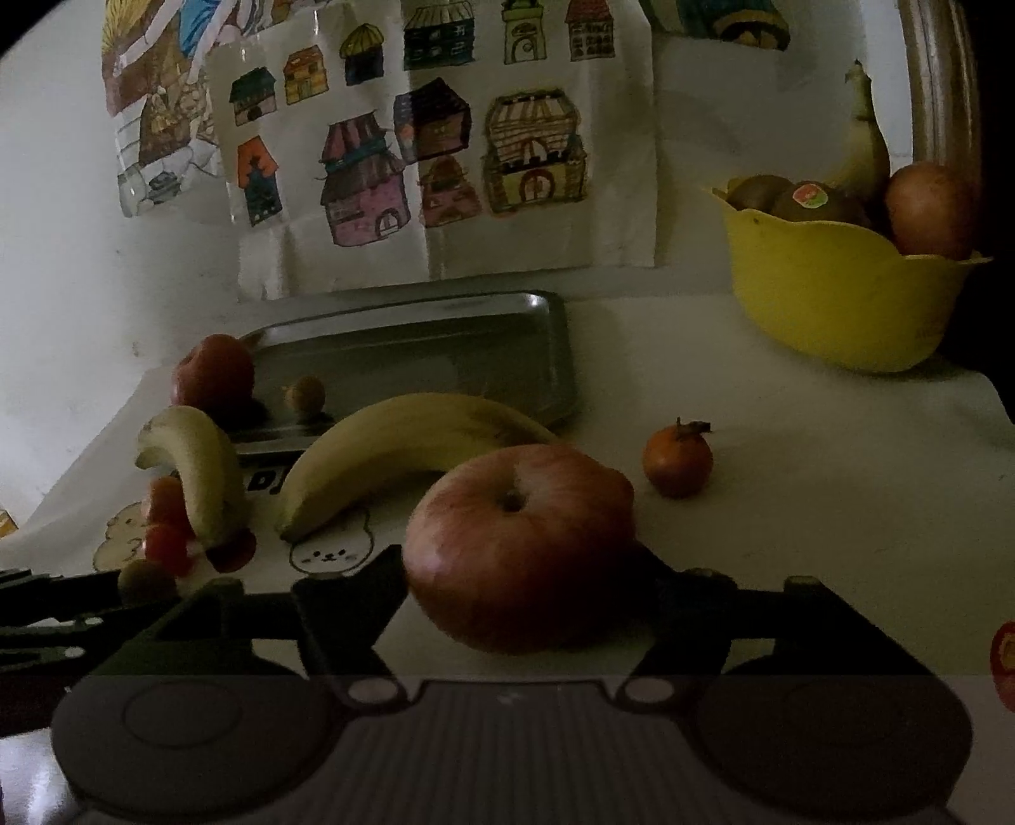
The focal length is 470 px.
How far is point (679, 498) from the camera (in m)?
0.191
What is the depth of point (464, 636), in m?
0.112
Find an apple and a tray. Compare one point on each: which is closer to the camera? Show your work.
Apple: at (519, 548), depth ≈ 11.1 cm
Tray: at (502, 344), depth ≈ 34.1 cm
Depths: 11.1 < 34.1
Answer: apple
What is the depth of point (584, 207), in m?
0.346
